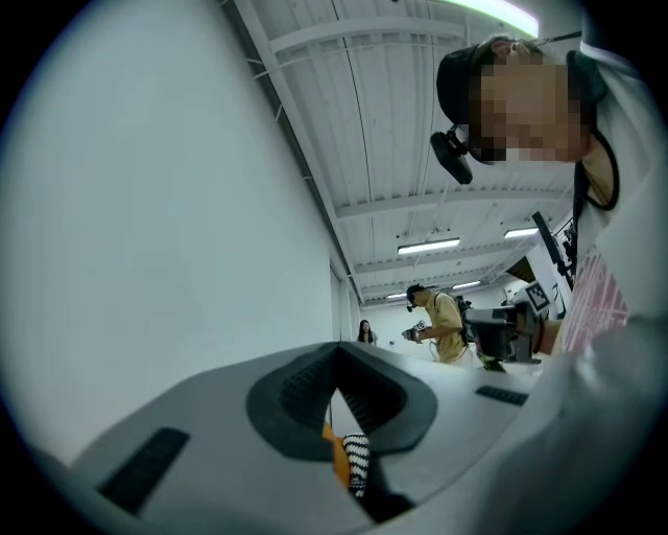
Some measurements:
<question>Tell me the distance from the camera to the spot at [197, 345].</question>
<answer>approximately 321 millimetres</answer>
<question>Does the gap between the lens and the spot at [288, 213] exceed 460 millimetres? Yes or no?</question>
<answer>yes</answer>
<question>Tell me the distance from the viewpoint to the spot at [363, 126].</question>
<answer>approximately 1095 millimetres</answer>
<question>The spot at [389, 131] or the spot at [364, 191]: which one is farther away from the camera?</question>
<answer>the spot at [364, 191]</answer>
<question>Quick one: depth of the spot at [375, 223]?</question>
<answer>approximately 2237 millimetres</answer>
